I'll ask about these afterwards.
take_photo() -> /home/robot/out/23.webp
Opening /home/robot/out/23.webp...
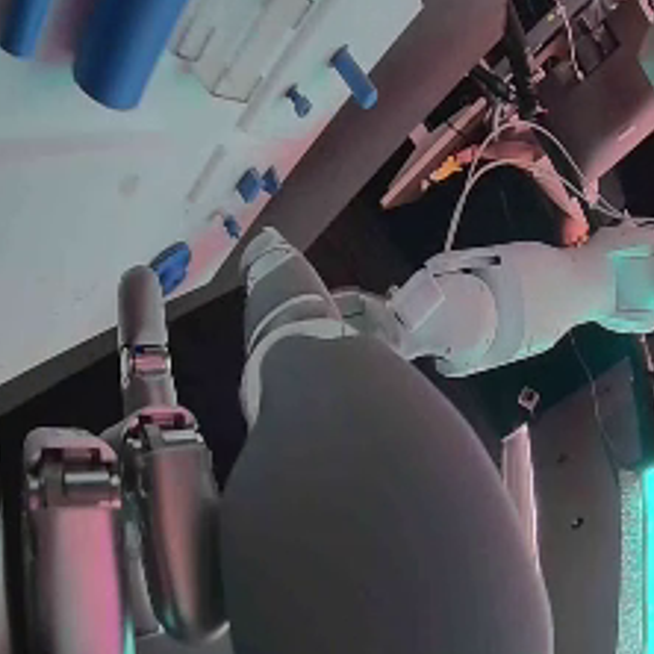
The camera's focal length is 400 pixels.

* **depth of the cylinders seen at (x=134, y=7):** 11.4 centimeters
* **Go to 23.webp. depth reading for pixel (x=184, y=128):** 23.5 centimeters
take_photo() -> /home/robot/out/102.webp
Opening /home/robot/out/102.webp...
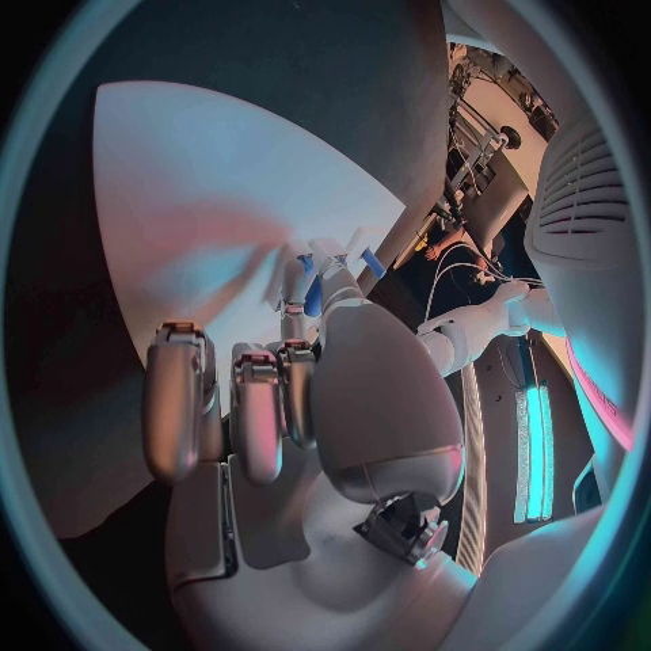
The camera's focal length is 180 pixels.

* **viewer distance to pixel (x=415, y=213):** 40.4 centimeters
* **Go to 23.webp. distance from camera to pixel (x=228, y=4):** 16.6 centimeters
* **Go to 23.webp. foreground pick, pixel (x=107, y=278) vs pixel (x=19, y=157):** pixel (x=19, y=157)
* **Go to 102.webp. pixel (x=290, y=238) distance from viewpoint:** 12.7 centimeters
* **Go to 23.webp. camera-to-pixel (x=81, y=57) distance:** 12.3 centimeters
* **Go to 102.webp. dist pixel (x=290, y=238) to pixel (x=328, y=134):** 6.3 centimeters
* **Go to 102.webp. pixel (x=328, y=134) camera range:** 8.3 centimeters
